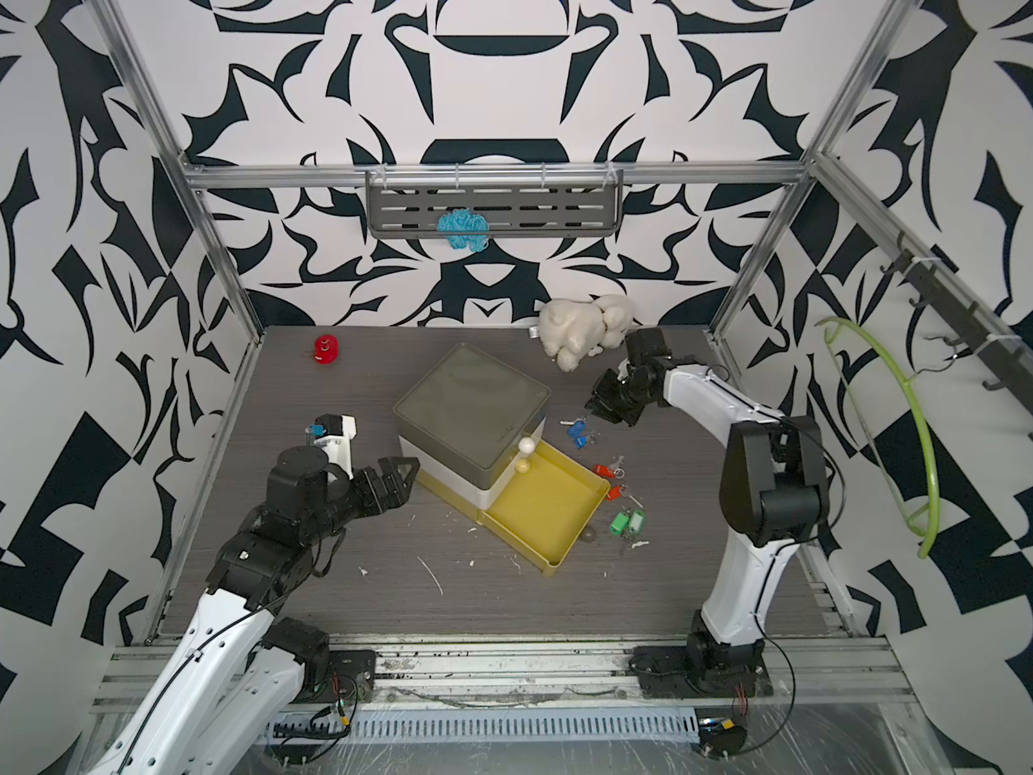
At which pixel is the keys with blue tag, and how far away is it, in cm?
(576, 427), 104.9 cm
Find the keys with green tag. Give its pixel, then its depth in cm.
(621, 520), 91.4 cm
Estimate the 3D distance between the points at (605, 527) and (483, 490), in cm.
26.9
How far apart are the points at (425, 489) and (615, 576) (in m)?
0.377
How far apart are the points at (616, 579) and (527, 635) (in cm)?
18.2
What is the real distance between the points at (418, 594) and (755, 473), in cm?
57.0
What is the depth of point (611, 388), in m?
0.893
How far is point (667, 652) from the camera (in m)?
0.767
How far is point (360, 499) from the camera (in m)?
0.643
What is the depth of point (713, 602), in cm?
66.1
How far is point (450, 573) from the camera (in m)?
0.857
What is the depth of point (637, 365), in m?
0.843
